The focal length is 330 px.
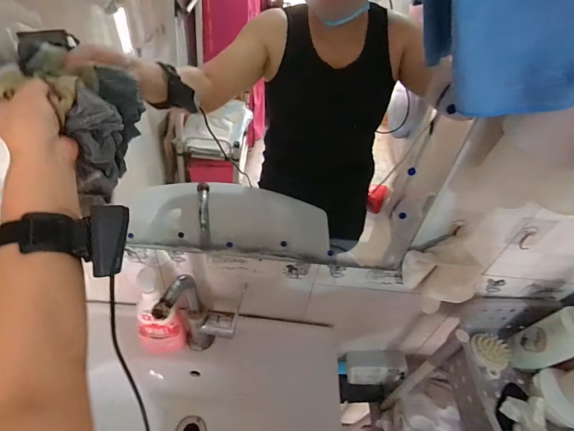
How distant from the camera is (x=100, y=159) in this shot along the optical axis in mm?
376

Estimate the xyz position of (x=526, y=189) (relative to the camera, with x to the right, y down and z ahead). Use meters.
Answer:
(0.292, -0.032, 0.415)

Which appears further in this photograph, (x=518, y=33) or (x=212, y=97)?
(x=212, y=97)

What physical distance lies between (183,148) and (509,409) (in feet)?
4.928

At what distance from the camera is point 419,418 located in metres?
0.729

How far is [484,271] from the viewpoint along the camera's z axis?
0.602m

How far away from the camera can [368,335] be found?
798mm

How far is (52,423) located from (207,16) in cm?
182.9

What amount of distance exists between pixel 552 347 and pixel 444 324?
19.0 cm

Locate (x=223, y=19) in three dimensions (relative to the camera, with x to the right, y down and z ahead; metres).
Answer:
(-0.319, -0.984, 1.665)

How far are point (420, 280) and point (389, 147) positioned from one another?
0.585 m

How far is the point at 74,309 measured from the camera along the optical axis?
296 millimetres

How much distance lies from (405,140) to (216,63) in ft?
1.987

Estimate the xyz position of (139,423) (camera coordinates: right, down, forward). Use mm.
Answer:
(-290, 408, 646)

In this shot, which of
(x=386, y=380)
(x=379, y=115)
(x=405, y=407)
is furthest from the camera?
(x=379, y=115)

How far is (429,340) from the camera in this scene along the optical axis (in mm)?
774

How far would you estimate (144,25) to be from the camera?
129.4cm

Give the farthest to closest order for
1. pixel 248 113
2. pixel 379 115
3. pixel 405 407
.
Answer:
pixel 248 113, pixel 379 115, pixel 405 407

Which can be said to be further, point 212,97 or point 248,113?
point 248,113

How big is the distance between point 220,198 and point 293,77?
0.418 meters

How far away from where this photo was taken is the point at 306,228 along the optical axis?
988mm

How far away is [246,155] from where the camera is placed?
2283 mm

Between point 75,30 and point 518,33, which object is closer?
point 518,33
